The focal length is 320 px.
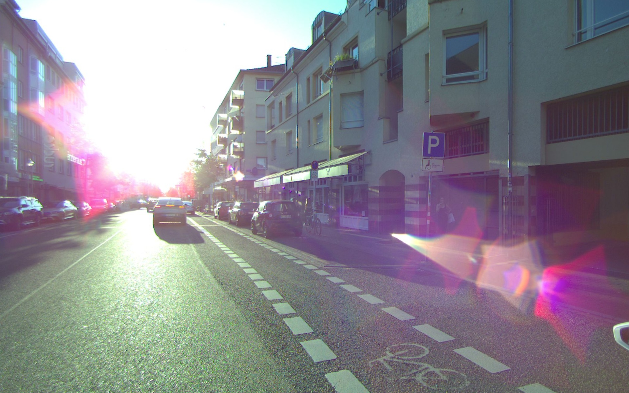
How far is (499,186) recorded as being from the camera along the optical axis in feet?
29.4

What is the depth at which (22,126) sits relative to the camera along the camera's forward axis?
28387 mm

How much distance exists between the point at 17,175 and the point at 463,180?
3418 centimetres

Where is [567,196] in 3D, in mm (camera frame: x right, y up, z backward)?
(7697, 52, -9891)

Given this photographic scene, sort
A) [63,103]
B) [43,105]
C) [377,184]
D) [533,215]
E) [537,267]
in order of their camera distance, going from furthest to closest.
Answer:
[63,103] → [43,105] → [377,184] → [533,215] → [537,267]

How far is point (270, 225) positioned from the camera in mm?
13302

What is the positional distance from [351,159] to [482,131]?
22.7 ft

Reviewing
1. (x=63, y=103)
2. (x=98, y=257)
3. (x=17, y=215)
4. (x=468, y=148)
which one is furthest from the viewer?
(x=63, y=103)

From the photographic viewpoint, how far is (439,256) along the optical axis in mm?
8316

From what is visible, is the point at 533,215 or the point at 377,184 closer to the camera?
the point at 533,215

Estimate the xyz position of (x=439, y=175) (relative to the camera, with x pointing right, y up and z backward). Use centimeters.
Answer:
(488, 91, -1282)

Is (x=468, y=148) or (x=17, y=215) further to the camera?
(x=17, y=215)

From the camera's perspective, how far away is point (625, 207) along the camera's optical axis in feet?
34.1

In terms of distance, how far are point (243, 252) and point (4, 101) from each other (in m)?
30.3

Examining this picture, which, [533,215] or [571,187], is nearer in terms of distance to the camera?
[533,215]

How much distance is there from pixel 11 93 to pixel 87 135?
28.1 ft

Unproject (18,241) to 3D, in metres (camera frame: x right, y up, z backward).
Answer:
(-10.43, -1.43, -11.26)

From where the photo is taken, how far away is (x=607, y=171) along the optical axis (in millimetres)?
10583

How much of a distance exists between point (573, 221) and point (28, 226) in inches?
965

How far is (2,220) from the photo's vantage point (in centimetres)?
1643

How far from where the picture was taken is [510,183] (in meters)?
8.71

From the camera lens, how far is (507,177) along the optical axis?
8657 mm

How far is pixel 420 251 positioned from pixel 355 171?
22.0 ft
